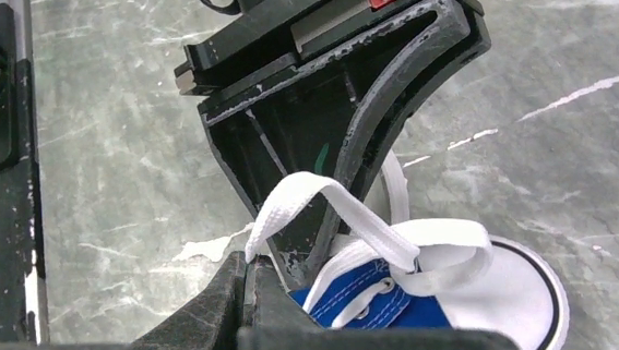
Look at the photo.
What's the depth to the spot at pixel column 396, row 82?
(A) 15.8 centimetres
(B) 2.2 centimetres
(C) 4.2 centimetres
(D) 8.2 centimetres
A
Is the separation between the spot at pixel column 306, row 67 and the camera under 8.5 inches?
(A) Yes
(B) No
A
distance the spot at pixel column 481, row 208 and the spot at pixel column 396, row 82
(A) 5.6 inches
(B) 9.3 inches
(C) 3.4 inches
A
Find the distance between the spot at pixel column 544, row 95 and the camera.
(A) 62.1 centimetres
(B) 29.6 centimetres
B
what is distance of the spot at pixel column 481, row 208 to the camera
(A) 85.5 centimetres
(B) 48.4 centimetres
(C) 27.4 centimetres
C
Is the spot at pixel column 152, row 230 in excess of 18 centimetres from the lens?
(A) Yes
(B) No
A
